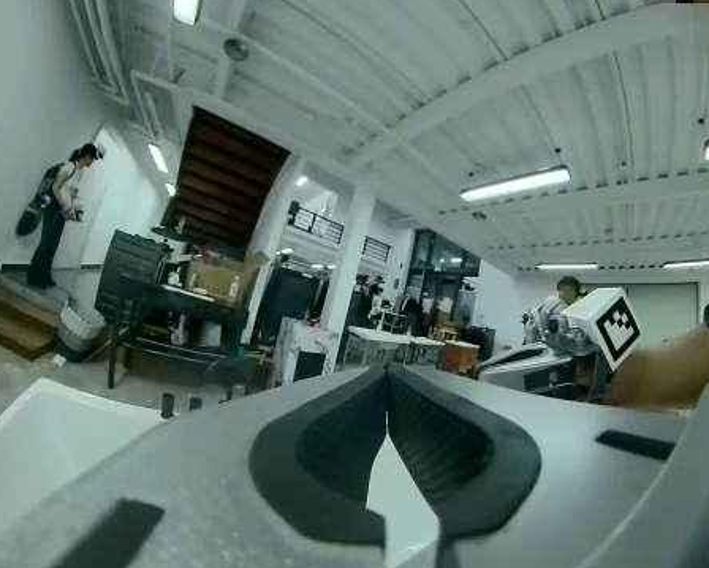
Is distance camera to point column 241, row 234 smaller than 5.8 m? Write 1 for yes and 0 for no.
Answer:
1
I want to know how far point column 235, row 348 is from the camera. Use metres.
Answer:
2.358 m
